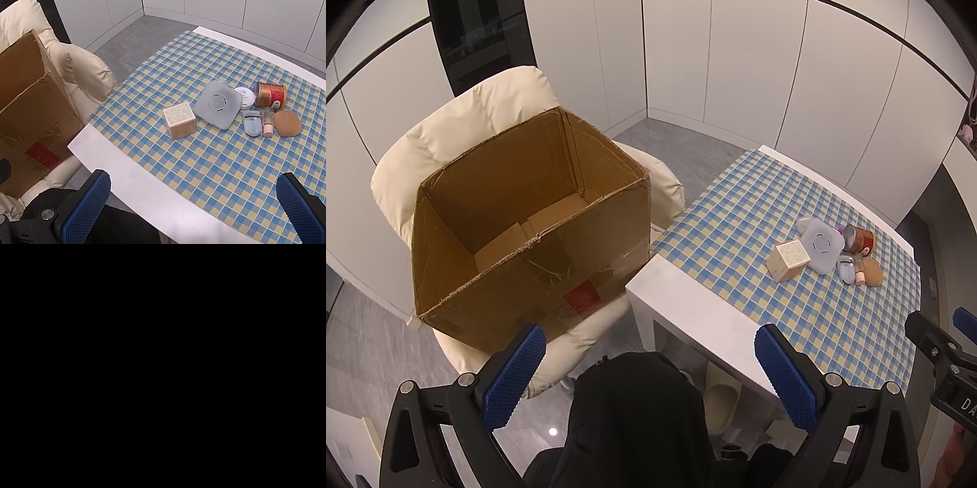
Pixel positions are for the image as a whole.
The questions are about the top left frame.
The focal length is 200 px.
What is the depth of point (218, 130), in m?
0.390
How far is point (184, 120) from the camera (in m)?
0.346
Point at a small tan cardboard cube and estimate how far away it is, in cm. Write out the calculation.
Location: (179, 118)
Opposite edges: (175, 105), (185, 136)
Size in the image = √((185 − 175)² + (136 − 105)²) = 33 px
Physical size ≈ 6.1 cm
Distance from the camera = focal length × physical size ÷ size in the image = 200 × 6.1 ÷ 33 = 37.0 cm
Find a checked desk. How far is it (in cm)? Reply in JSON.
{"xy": [222, 179], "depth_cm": 33.4}
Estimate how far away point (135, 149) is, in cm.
37.0
